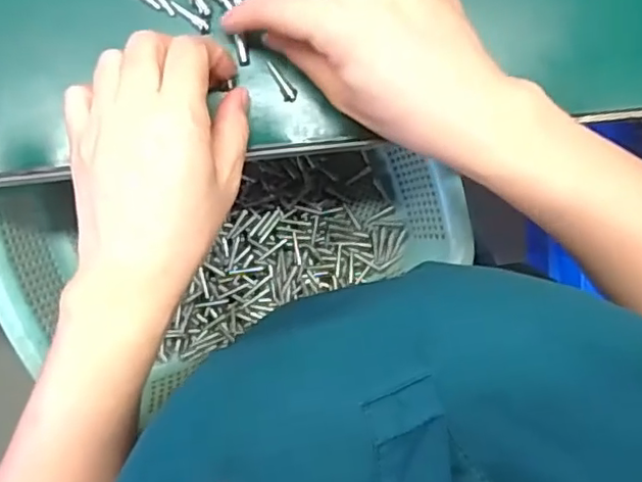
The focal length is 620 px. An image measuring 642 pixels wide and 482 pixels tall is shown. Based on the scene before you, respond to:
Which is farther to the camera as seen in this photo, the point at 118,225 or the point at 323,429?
the point at 118,225

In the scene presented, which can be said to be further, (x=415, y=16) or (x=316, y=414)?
(x=415, y=16)

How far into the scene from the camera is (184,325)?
1.515 feet

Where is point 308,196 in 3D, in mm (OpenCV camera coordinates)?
(-9, -33, 466)

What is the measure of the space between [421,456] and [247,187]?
29.9 centimetres

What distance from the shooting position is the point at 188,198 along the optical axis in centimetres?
27.9

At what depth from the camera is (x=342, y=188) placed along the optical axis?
0.479 m

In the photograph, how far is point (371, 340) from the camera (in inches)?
9.00

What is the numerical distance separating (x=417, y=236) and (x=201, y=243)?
0.783ft

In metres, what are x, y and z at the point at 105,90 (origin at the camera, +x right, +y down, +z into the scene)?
(-0.100, -0.070, 0.290)

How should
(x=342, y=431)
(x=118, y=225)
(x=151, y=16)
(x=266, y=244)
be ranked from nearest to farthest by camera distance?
1. (x=342, y=431)
2. (x=118, y=225)
3. (x=151, y=16)
4. (x=266, y=244)

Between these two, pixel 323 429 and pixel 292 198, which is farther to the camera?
pixel 292 198

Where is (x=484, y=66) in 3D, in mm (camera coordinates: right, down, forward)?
(76, -81, 291)

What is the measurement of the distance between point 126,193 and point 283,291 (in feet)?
0.662

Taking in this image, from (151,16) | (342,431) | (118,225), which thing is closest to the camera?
(342,431)

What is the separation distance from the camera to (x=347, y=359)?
22.6 cm

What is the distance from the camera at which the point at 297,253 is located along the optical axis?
0.459 m

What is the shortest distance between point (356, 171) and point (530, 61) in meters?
0.145

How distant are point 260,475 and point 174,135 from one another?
14.7cm

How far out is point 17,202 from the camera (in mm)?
412

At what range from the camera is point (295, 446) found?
21.0 centimetres

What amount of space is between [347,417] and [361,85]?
0.492 ft

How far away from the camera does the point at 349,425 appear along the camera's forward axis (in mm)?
209
